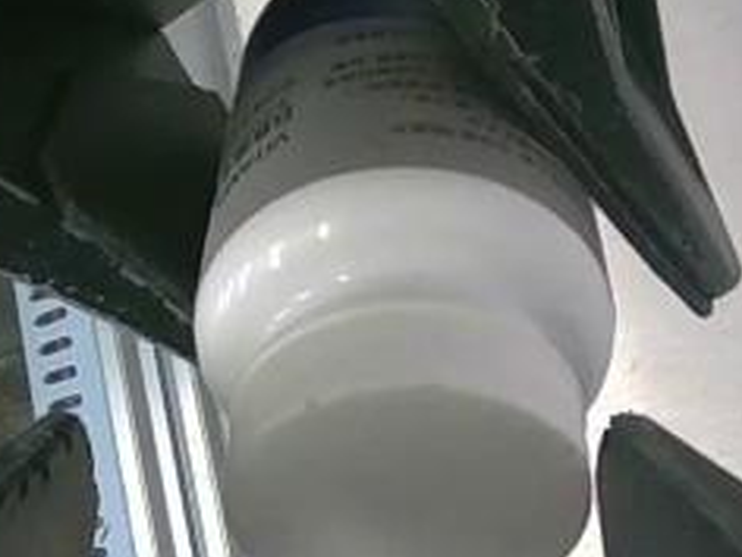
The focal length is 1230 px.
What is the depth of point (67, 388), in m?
0.45
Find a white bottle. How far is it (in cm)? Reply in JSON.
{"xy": [407, 300], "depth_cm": 12.5}
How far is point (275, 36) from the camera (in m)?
0.17
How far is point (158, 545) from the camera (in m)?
0.42
